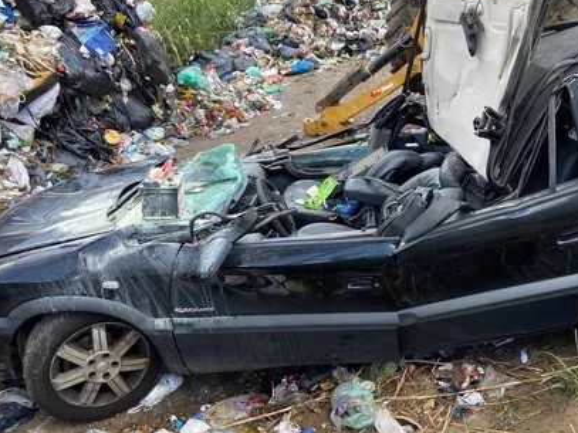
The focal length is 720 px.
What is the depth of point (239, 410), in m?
3.385
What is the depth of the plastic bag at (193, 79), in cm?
825.0
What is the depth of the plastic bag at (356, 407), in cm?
321.9
